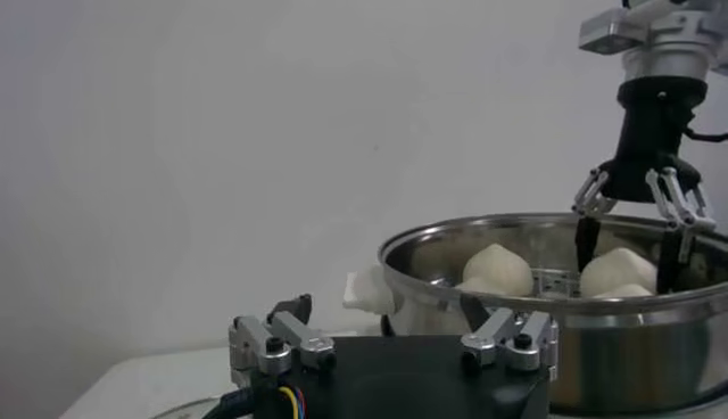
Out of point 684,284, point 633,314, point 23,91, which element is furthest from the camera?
point 23,91

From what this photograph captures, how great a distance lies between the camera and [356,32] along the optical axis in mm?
616

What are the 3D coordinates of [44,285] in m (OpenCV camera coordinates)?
(-0.549, 0.123, 0.629)

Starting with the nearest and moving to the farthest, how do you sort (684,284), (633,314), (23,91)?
1. (633,314)
2. (684,284)
3. (23,91)

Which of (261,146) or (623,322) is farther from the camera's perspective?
(261,146)

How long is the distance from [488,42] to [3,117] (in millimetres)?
794

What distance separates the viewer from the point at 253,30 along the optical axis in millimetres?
599

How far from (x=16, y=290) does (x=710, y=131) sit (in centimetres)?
128.0

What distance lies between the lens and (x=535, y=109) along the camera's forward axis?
669 mm

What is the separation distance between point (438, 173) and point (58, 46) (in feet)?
2.107

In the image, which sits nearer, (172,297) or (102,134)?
(102,134)

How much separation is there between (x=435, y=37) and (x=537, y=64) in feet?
0.627

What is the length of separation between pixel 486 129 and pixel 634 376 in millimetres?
519

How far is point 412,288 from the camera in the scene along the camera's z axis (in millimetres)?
279

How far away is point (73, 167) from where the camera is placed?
1.982 feet

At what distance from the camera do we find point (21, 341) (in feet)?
2.098

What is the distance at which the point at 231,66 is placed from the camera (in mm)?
605

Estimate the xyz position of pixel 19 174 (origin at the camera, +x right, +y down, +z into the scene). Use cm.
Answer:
(-56.1, -6.1, 59.7)

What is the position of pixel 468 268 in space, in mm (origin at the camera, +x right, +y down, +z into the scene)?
(116, 64, 432)

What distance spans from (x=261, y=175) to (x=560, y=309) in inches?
20.83

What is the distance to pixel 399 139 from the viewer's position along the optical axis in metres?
0.653

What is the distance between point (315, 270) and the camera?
67.6 centimetres

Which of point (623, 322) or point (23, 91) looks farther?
point (23, 91)
